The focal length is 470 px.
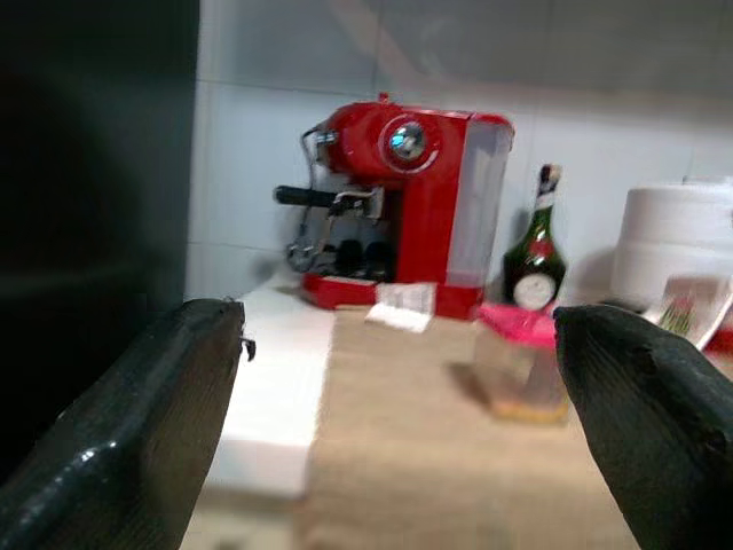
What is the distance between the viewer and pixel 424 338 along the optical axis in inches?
20.30

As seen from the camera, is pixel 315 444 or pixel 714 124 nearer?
pixel 315 444

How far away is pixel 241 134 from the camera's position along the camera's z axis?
2.693 ft

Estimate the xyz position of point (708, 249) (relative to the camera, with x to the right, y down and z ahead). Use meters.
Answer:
(0.433, -0.024, 0.581)

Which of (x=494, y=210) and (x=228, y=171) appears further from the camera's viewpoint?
(x=228, y=171)

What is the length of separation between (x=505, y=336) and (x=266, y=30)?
0.73 m

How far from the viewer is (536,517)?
253 millimetres

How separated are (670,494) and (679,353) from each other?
0.02m

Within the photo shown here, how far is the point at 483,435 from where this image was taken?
0.30 m

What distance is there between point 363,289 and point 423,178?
0.16m

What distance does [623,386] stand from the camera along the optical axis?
7.6 cm

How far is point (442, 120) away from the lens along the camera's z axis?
58.2 centimetres

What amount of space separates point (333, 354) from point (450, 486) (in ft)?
0.65

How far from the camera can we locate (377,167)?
594 mm

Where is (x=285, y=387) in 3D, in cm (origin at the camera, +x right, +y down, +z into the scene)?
(-5.9, 8.8, 34.3)

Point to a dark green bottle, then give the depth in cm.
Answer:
[535,248], 71.7 cm

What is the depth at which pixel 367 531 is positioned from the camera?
0.835 ft

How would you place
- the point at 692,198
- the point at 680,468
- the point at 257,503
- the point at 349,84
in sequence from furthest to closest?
the point at 349,84 > the point at 692,198 > the point at 257,503 > the point at 680,468

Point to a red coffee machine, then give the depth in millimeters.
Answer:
[407,207], 600 millimeters
